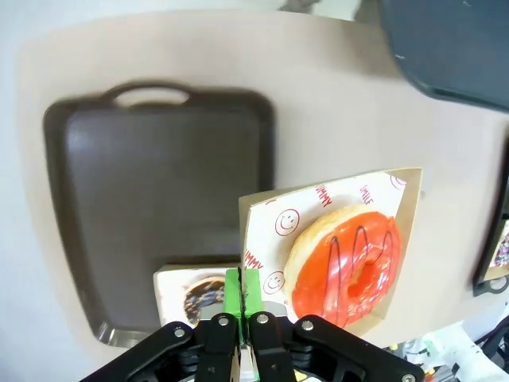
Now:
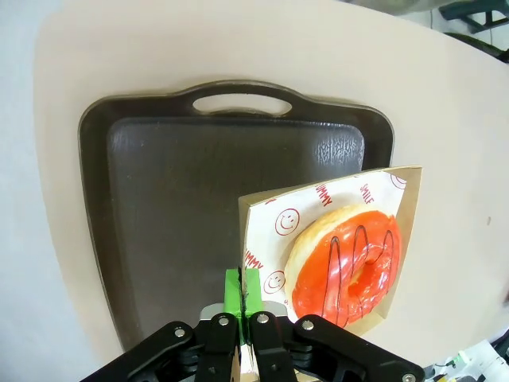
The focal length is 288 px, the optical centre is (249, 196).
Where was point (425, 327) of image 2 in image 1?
hidden
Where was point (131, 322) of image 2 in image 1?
[86, 280]
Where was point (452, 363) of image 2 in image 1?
[425, 351]
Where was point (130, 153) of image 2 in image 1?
[78, 141]
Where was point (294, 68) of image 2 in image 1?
[194, 68]
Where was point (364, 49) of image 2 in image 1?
[256, 45]
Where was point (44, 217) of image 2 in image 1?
[22, 193]
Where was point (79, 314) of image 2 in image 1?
[47, 275]
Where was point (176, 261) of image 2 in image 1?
[114, 224]
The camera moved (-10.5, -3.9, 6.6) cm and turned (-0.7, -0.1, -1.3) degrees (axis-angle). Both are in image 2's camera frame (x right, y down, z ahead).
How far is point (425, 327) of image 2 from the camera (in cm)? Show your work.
In image 1: hidden, so can't triangulate
Depth by eye ≈ 41.3 cm
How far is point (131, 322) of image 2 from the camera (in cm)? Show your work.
In image 1: (86, 280)
Lens distortion: too large to triangulate
Depth by eye ≈ 31.5 cm
